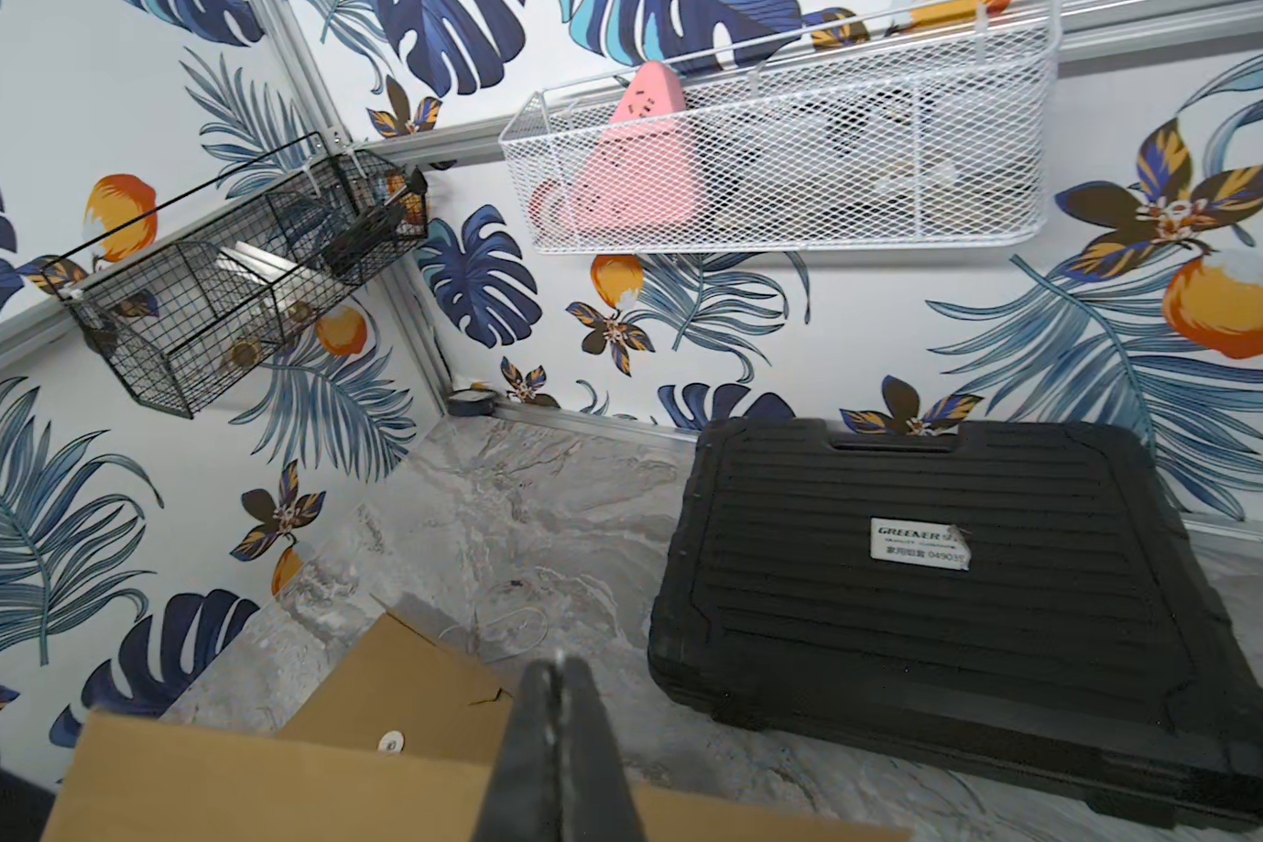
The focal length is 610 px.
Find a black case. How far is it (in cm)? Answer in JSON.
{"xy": [1049, 668], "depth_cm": 39.6}
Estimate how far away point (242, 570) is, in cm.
79.3
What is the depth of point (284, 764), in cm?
13.9
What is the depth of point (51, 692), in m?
0.634
